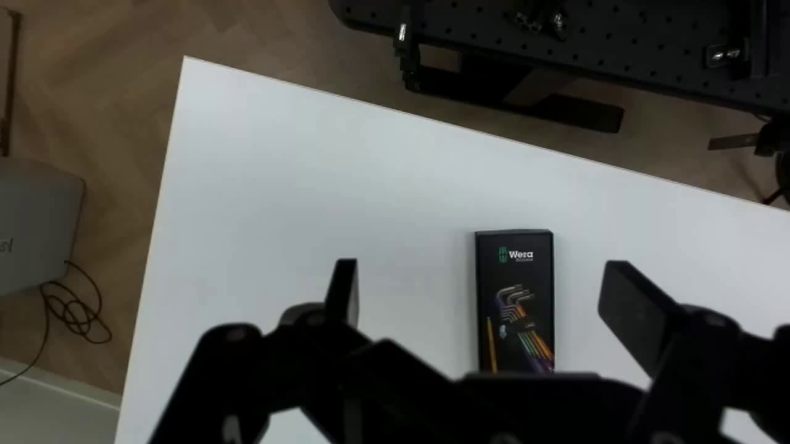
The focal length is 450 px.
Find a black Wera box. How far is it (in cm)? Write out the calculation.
Location: (516, 296)
Endpoints: (475, 301), (554, 301)
Size in pixels = 554 - 475 = 79 px
Actual size ~ 10.0 cm
Depth = focal length * actual size / size in pixels = 450 * 10.0 / 79 = 57.0 cm
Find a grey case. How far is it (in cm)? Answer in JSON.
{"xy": [34, 222], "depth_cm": 124.1}
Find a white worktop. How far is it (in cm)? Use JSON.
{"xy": [278, 203], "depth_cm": 62.1}
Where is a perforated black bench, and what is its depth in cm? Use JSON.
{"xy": [629, 49], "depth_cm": 52.8}
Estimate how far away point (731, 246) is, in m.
0.584
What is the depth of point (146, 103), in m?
1.373
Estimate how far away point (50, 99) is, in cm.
139.5
